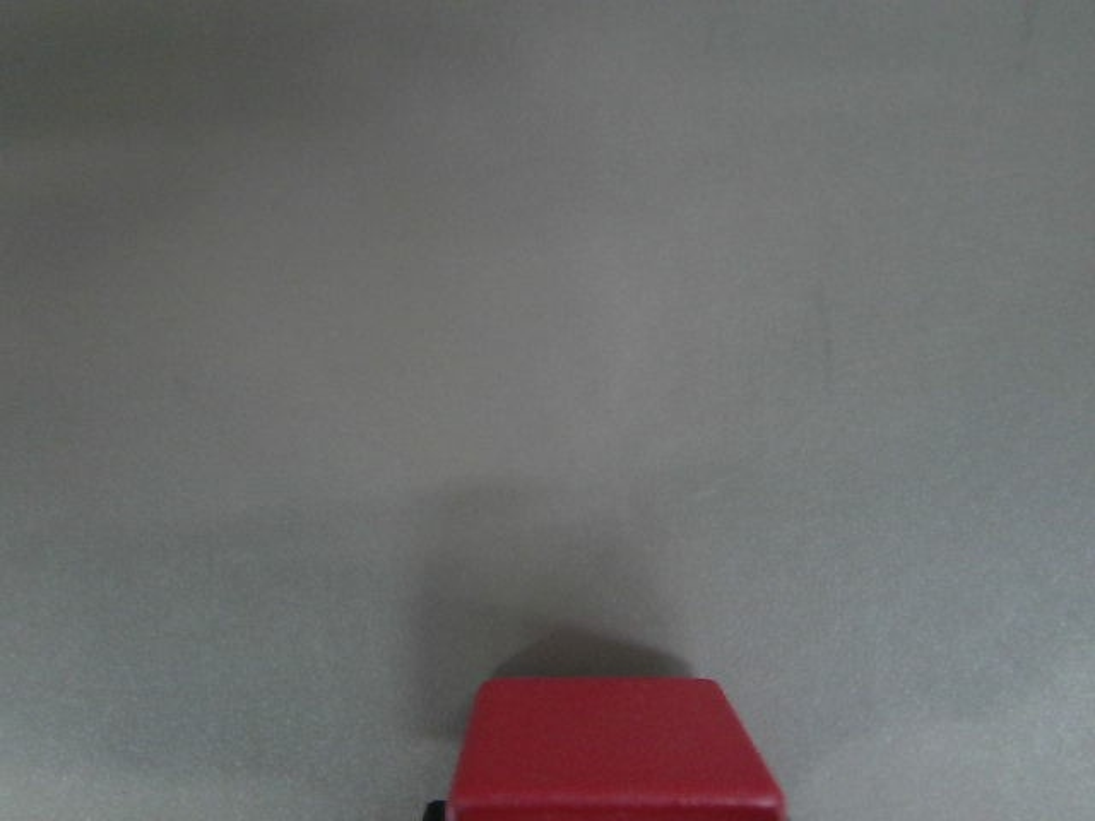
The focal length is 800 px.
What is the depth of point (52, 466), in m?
0.166
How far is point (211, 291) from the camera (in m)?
0.167
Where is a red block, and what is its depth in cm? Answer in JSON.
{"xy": [556, 748], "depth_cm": 12.7}
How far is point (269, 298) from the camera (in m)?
0.168
